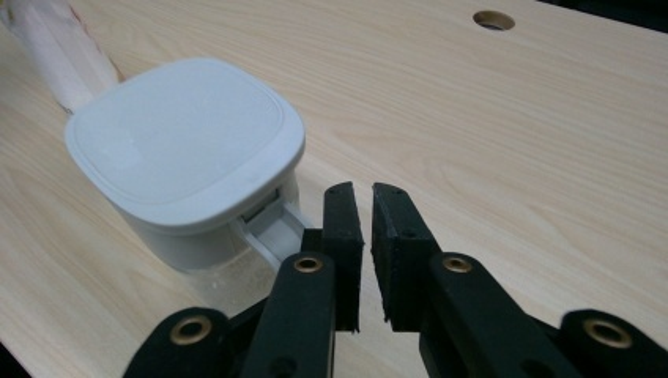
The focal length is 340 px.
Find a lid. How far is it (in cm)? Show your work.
Location: (185, 140)
Edge pixels: (106, 195), (270, 90)
Apparent size = √((270 − 106)² + (195 − 90)²) = 195 px
Actual size ≈ 7.2 cm
Distance from the camera = focal length × actual size / apparent size = 340 × 7.2 / 195 = 12.6 cm
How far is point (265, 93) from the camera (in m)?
0.142
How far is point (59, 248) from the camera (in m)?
0.224
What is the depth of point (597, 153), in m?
0.280
